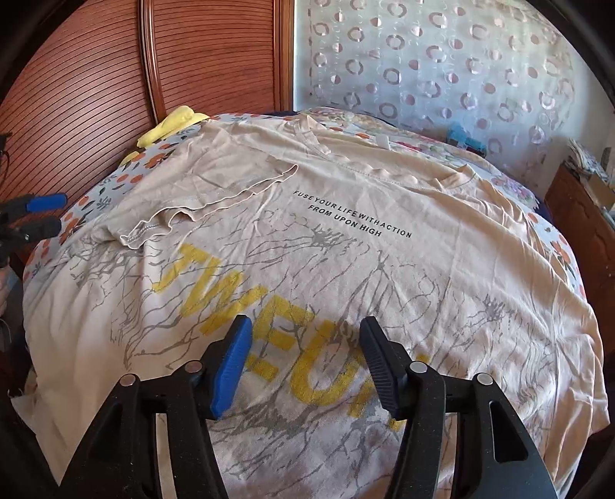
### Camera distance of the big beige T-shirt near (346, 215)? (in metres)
0.167 metres.

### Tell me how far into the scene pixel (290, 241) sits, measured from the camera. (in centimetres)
15.4 centimetres.

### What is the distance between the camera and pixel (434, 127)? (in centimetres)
139.8 centimetres.

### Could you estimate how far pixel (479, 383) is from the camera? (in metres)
0.058 metres.

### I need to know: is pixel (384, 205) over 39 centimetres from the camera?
No.

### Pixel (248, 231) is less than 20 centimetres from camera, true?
Yes.

